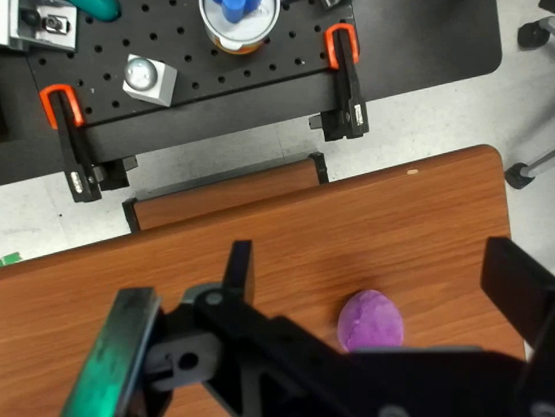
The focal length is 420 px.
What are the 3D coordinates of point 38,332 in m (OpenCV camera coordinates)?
(-0.220, 0.114, 0.401)

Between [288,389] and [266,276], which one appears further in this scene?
[266,276]

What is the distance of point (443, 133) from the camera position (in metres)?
1.187

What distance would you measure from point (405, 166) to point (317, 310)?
17.2cm

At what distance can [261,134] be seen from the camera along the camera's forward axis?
114.1cm

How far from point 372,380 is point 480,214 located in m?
0.410

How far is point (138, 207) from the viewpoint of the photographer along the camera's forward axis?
1075 millimetres

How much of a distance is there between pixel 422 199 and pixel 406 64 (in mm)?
137

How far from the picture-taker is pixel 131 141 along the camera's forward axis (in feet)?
1.377

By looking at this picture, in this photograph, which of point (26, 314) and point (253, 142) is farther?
point (253, 142)

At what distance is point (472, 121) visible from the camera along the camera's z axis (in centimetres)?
118.8

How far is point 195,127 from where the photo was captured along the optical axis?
422 mm

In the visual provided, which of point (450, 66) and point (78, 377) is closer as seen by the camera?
point (78, 377)

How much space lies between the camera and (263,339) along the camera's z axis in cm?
9.0

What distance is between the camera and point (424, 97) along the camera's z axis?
1163mm

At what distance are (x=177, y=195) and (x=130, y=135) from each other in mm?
672

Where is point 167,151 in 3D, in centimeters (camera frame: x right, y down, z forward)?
(-28.7, -14.9, 112.4)

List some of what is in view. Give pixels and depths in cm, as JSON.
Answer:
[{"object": "black bench", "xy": [427, 46], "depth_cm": 42.2}, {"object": "purple ball", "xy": [369, 320], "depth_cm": 40.7}]
